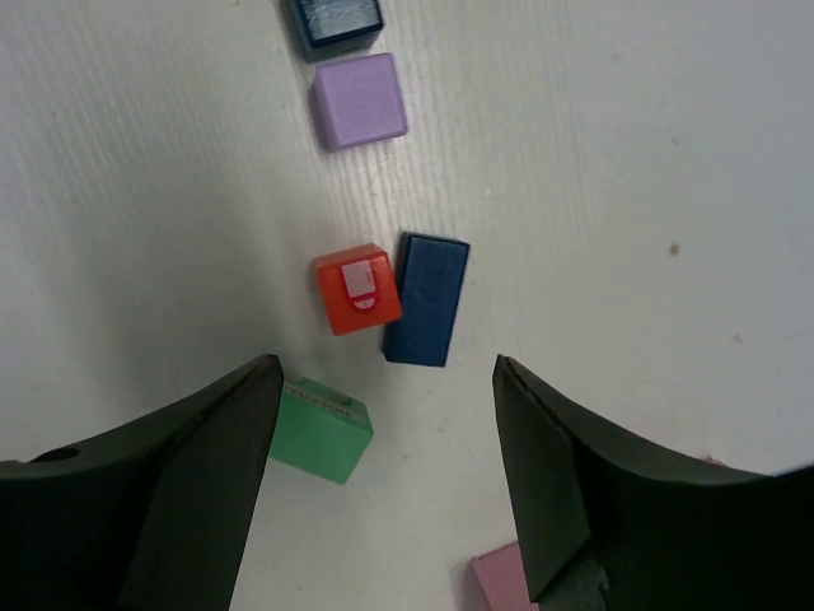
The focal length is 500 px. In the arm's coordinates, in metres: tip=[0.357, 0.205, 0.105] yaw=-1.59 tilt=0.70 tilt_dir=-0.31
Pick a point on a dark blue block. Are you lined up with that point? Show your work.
Dark blue block: pixel (335, 28)
Spot straight below the gripper: (357, 321)
Error right in the picture ≈ -0.007 m
Error up in the picture ≈ 0.109 m
Picture right, in the arm's axes = (cos(yaw), sin(yaw)) = (cos(-1.59), sin(-1.59)) = (-0.019, -1.000)
Picture up, in the arm's axes = (-sin(yaw), cos(yaw)) = (1.000, -0.019)
Move = error right · picture right + error up · picture up = -0.007 · (-0.019, -1.000) + 0.109 · (1.000, -0.019) = (0.109, 0.005) m
New position = tip + move = (0.357, 0.205) + (0.109, 0.005) = (0.466, 0.210) m
Distance to move = √(0.109² + 0.005²) = 0.109 m
Lined up (within 0.02 m)? 0.109 ≥ 0.02, so no
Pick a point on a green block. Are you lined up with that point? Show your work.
Green block: pixel (323, 433)
Spot straight below the gripper: (357, 321)
Error right in the picture ≈ -0.015 m
Error up in the picture ≈ -0.050 m
Picture right, in the arm's axes = (cos(yaw), sin(yaw)) = (cos(-1.59), sin(-1.59)) = (-0.019, -1.000)
Picture up, in the arm's axes = (-sin(yaw), cos(yaw)) = (1.000, -0.019)
Move = error right · picture right + error up · picture up = -0.015 · (-0.019, -1.000) + (-0.050) · (1.000, -0.019) = (-0.050, 0.016) m
New position = tip + move = (0.357, 0.205) + (-0.050, 0.016) = (0.307, 0.221) m
Distance to move = √((-0.050)² + 0.016²) = 0.052 m
Lined up (within 0.02 m)? 0.052 ≥ 0.02, so no
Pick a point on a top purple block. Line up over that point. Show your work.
Top purple block: pixel (360, 105)
Spot straight below the gripper: (357, 321)
Error right in the picture ≈ 0.002 m
Error up in the picture ≈ 0.084 m
Picture right, in the arm's axes = (cos(yaw), sin(yaw)) = (cos(-1.59), sin(-1.59)) = (-0.019, -1.000)
Picture up, in the arm's axes = (-sin(yaw), cos(yaw)) = (1.000, -0.019)
Move = error right · picture right + error up · picture up = 0.002 · (-0.019, -1.000) + 0.084 · (1.000, -0.019) = (0.084, -0.004) m
New position = tip + move = (0.357, 0.205) + (0.084, -0.004) = (0.441, 0.201) m
Distance to move = √(0.084² + (-0.004)²) = 0.084 m
Lined up to begin with (within 0.02 m)? 0.084 ≥ 0.02, so no
